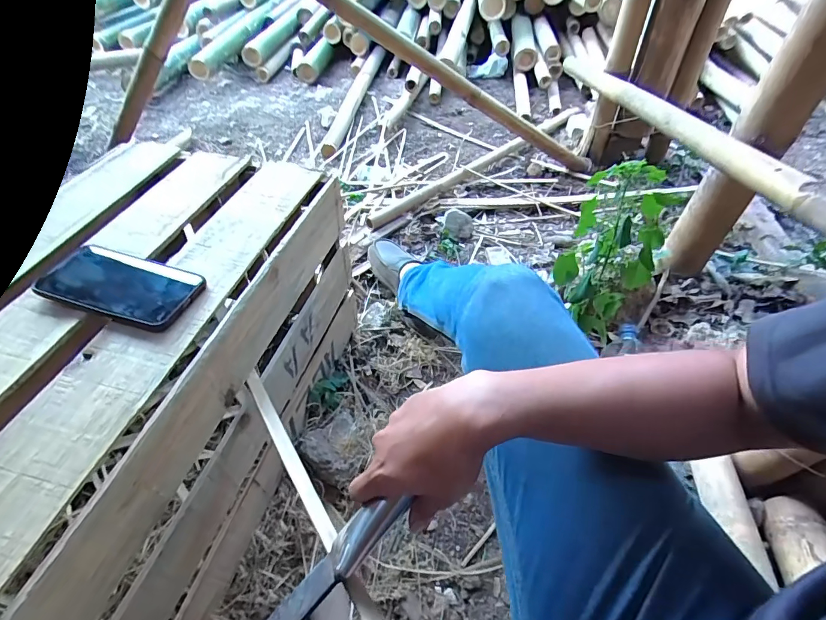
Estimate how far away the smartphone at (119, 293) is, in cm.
44.9
